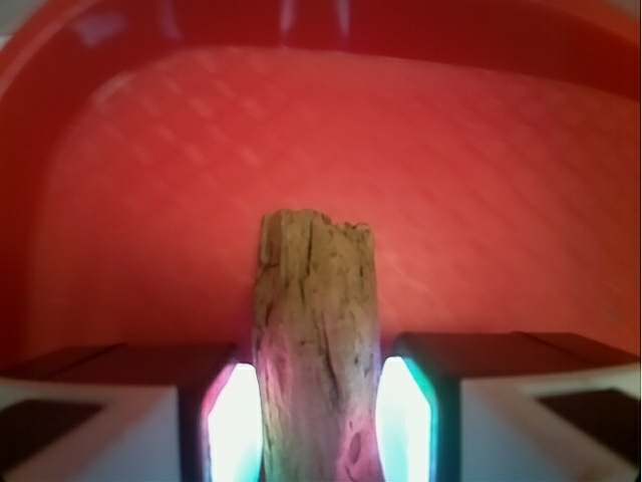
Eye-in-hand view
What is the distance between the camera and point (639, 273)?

0.078 metres

